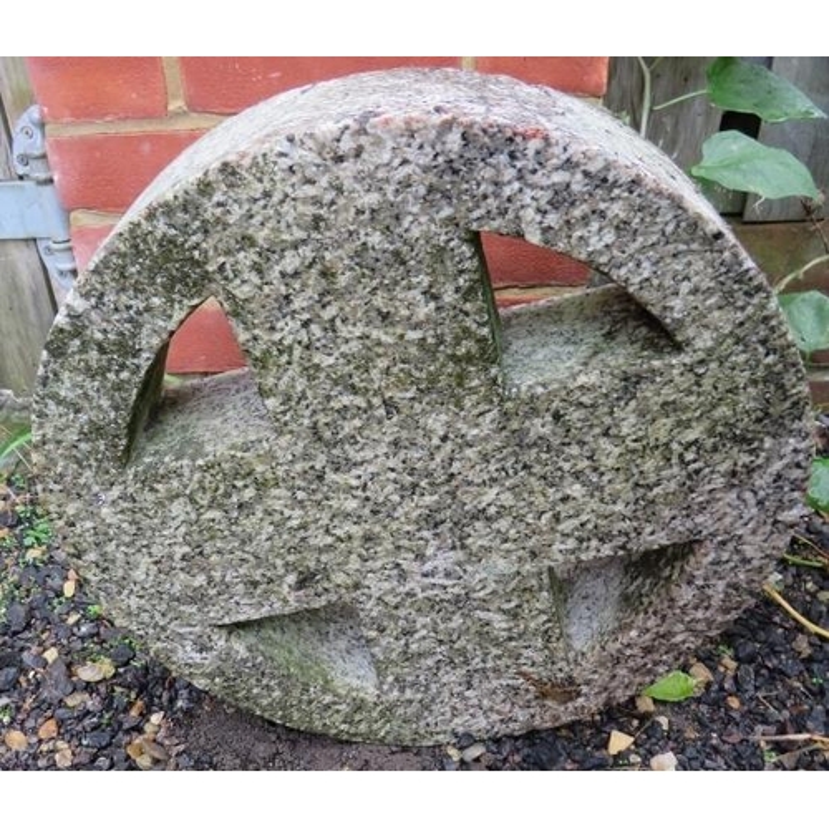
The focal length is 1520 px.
Along the optical axis, the weathered brick near <274, 75> lies beyond the granite roundel near <420, 416> by 0.168 m.
The real-world distance between the weathered brick near <274, 75> and the triangular hole in stone near <562, 315> is approximately 0.304 m.
Between the green ivy leaf near <753, 168> and the granite roundel near <420, 416>, the distance is 0.335 m.
From where the picture was taken, the triangular hole in stone near <562, 315> is about 1.015 m away.
The direct distance between the spot at <63, 607> and the spot at <418, 554> works out to 0.375 m.
Relative to the camera, the green ivy leaf near <753, 168> sits at a depth of 1.111 m.
The scene depth at the spot at <63, 607> is 1.254 m.
